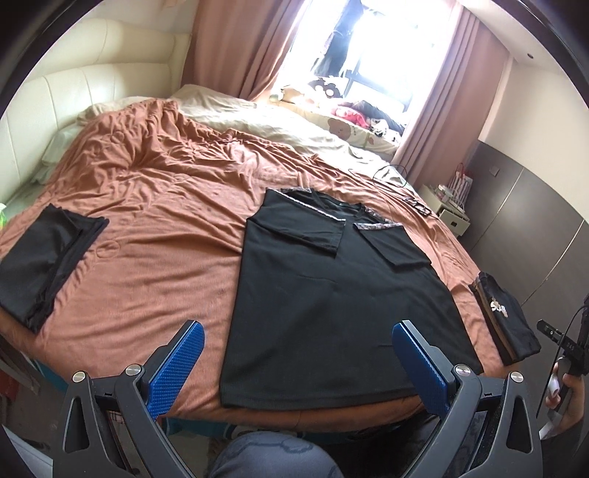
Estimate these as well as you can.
**Checking: how far is the rust-coloured bedspread at (155, 228) from my camera right now?**
Around 40.4 cm.

**What is the distance between the camera and the black T-shirt at (331, 294)?**
Around 41.6 cm.

**From the camera's point of view, which is nearer: the spot at (185, 234) or the spot at (454, 100)?**
The spot at (185, 234).

**Is the spot at (254, 190) located more distant from the camera compared to the spot at (122, 289)? Return a boolean.**
True

**Say the depth of the spot at (440, 358).**
Around 7.2 cm.

**is the spot at (221, 280) behind the spot at (157, 113) depth-wise
Return a boolean.**
False

**Using depth, how far is the black T-shirt at (331, 294) from the spot at (122, 289)?**
Around 37.2 cm.

